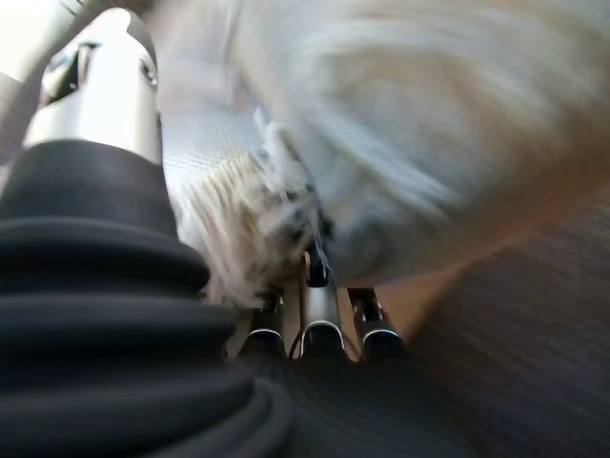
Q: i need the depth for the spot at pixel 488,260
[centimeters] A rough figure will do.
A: 24cm
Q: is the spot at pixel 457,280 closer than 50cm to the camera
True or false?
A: true
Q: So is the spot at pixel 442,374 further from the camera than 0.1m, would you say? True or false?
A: true
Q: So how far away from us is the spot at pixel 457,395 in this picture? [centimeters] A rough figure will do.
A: 23cm
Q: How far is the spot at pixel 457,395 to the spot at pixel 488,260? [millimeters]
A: 113mm
